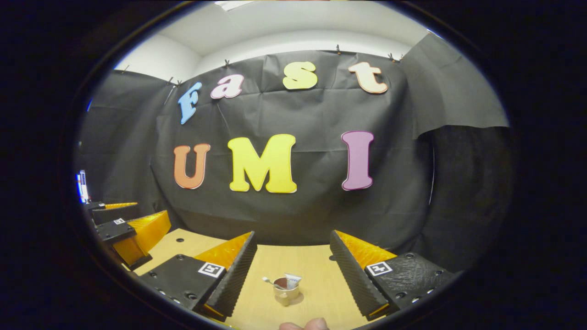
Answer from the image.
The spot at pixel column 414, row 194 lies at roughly 0.579 m from the camera.
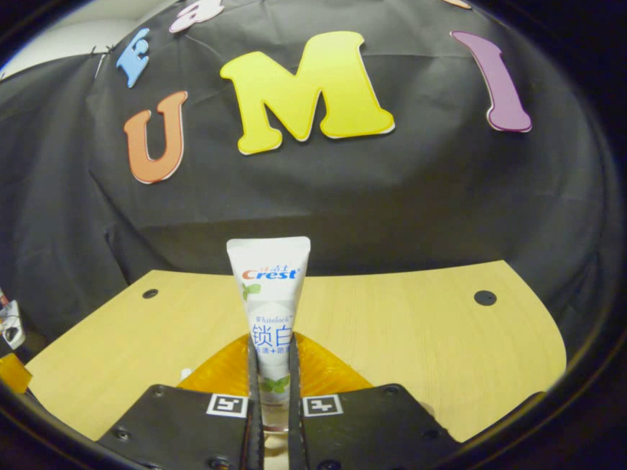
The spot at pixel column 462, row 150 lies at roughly 0.378 m from the camera.
